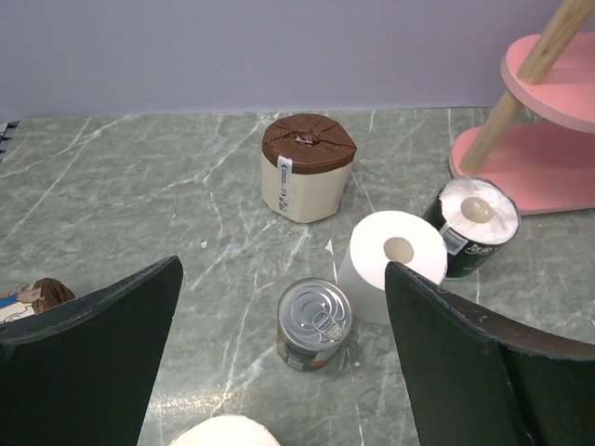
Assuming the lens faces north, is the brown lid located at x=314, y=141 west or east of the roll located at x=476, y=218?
West

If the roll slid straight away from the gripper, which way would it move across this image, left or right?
Right

